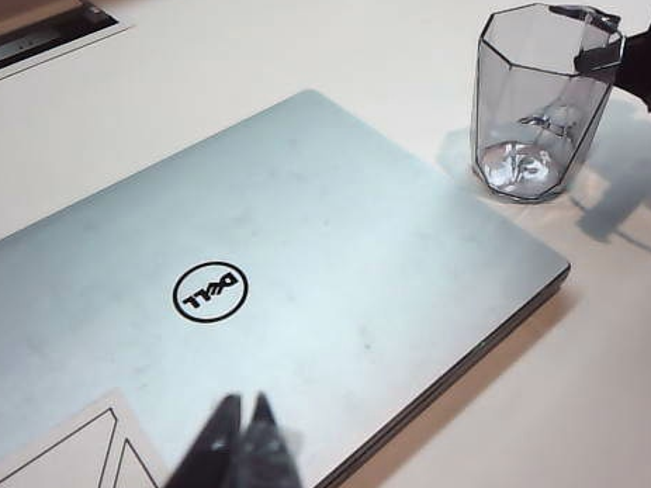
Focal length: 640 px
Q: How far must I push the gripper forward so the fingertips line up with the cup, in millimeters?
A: The cup is 321mm ahead.
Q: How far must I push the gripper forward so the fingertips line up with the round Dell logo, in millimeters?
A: The round Dell logo is 200mm ahead.
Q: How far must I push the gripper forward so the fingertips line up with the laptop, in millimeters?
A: The laptop is 219mm ahead.
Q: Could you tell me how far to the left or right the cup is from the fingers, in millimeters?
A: Should be 156mm right.
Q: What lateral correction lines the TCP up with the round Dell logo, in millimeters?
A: Roughly 45mm left.
